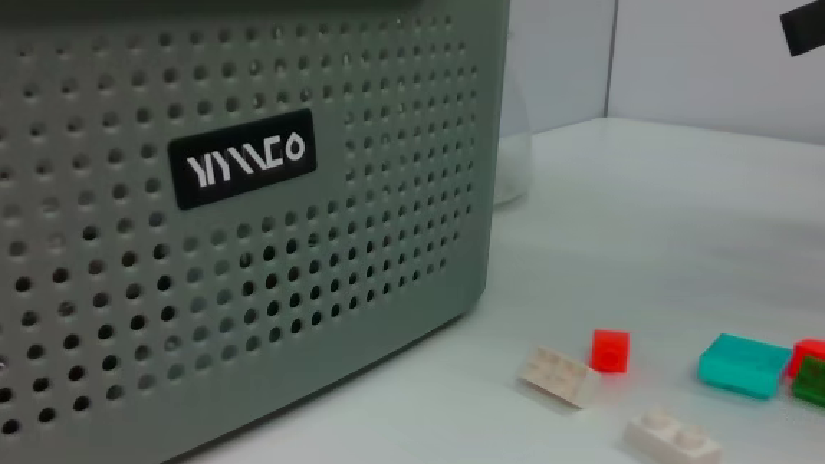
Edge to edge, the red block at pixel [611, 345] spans 0.015 metres.
